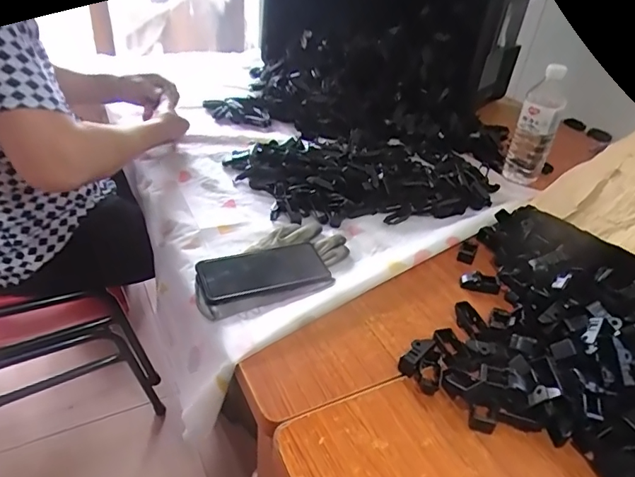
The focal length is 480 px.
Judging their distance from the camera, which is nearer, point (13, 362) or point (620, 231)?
point (620, 231)

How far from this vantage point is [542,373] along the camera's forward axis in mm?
478

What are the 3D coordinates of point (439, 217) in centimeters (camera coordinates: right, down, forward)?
(19.8, -3.4, 77.9)

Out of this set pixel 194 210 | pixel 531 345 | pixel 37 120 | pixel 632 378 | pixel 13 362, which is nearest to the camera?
pixel 632 378

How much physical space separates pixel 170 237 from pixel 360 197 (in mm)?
296

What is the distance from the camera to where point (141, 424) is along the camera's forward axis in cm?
108.0

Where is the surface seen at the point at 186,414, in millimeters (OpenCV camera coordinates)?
(-145, 194, 530)

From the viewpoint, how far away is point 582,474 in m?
0.444

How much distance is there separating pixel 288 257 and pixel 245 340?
5.70 inches

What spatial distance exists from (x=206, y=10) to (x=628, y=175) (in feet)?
5.811

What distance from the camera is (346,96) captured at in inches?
42.35

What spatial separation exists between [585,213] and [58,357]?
0.887m

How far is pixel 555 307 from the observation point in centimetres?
55.3

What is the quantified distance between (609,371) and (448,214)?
0.357 m

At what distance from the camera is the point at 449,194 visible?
2.600 ft

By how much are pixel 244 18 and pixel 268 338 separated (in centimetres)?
197.1

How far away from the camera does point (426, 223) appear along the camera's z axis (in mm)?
760

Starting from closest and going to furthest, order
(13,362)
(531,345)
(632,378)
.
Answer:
(632,378) → (531,345) → (13,362)

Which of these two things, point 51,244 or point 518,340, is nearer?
point 518,340

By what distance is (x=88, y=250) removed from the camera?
786 mm

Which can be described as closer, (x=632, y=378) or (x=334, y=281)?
(x=632, y=378)

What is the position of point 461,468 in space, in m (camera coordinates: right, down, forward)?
(0.130, 0.207, 0.434)

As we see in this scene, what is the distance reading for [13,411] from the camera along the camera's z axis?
1.011 m
